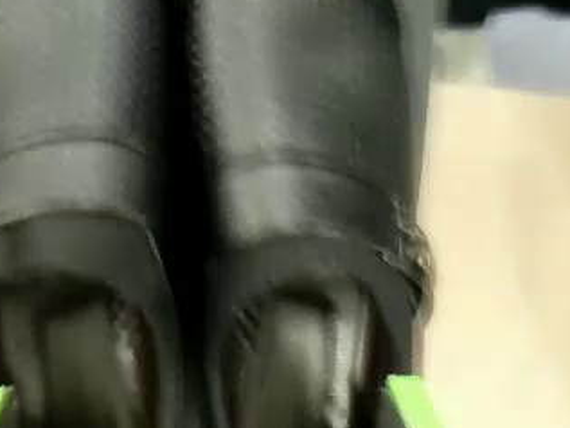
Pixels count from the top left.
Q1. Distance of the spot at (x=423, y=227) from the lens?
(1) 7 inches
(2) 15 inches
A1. 2

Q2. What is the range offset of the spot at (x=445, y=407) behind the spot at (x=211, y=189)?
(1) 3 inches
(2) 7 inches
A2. 2

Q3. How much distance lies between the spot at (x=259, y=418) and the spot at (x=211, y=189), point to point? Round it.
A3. 3 inches

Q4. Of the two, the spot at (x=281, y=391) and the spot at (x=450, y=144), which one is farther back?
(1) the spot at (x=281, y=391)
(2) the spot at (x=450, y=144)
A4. 2

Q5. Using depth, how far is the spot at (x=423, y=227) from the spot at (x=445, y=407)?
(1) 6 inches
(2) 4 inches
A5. 2

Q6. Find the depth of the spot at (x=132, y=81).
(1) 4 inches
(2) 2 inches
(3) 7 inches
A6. 3

